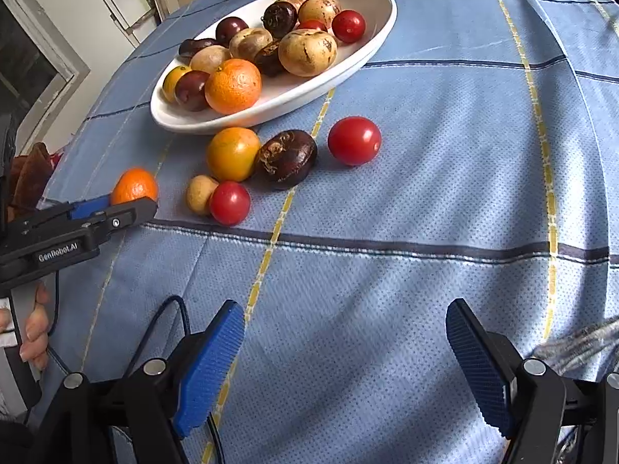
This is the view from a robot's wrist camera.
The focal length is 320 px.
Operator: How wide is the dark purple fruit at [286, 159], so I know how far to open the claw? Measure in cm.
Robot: 3.9
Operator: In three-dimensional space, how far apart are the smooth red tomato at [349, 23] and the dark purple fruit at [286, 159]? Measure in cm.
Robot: 14.7
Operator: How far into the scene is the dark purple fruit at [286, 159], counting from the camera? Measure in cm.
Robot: 18.6
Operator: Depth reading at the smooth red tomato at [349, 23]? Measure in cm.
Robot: 23.4
